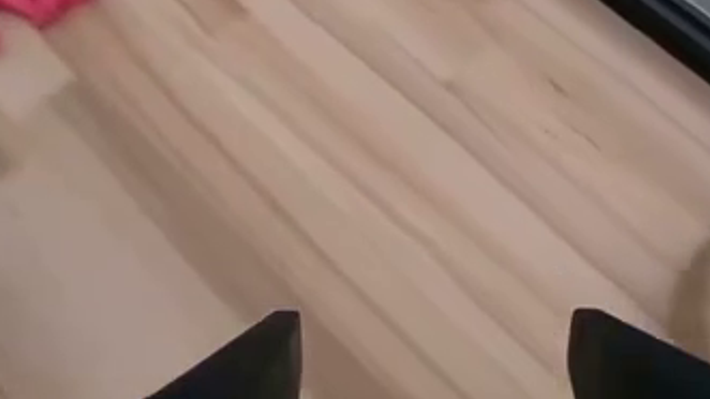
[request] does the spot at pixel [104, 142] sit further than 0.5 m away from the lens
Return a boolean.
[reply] False
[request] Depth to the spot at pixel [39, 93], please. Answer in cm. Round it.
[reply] 38
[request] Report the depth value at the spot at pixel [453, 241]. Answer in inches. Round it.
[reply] 14
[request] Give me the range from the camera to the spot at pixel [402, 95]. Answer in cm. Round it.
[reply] 38
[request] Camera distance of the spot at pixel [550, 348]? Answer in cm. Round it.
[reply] 33
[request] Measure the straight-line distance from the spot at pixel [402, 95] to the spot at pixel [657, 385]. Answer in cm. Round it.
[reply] 32
